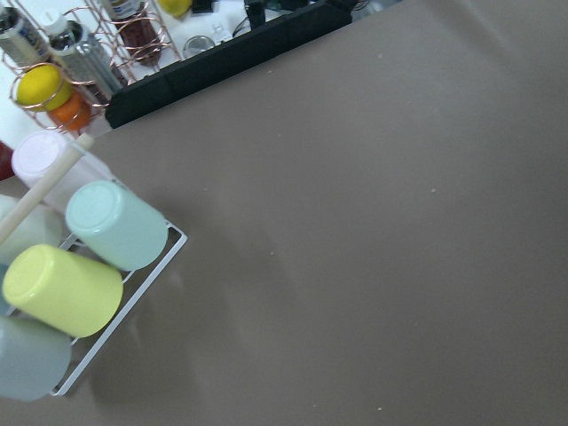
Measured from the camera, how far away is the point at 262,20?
24.69 inches

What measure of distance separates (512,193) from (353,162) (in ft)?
0.64

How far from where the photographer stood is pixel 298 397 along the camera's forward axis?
0.44m

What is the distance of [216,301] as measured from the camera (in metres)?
0.49

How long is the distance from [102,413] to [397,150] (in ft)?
1.54

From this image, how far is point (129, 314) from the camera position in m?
0.50

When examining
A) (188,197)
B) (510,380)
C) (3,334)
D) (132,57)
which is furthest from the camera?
(132,57)

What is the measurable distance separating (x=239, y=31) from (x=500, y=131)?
416mm

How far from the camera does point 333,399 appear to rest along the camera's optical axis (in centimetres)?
43.6

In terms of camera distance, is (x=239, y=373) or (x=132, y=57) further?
(x=132, y=57)

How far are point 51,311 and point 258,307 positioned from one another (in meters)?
0.21

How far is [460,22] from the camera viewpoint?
1.968ft

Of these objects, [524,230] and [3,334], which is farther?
[524,230]

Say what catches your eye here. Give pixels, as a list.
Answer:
- cup rack (89,257)

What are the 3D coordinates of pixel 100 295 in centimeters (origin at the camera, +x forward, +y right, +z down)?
(40.0, -17.8, 7.7)

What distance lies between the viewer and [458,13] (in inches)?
23.85

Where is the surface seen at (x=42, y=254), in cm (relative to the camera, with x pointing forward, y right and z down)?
(36.8, -21.6, 3.5)

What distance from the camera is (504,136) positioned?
0.53 meters
